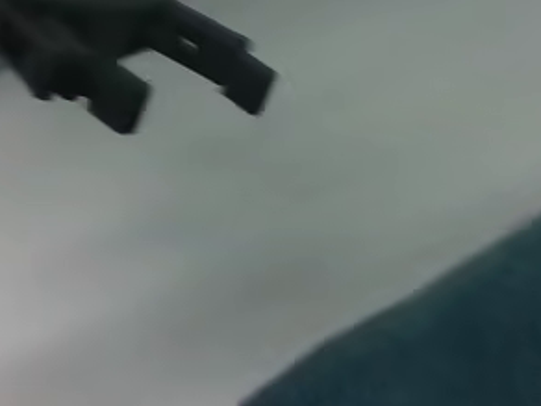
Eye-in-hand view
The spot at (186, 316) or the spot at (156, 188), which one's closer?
the spot at (186, 316)
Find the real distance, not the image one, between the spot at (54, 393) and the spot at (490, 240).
20.4 centimetres
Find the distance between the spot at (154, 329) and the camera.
52.1 centimetres
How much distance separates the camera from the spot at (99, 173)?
67.6 centimetres
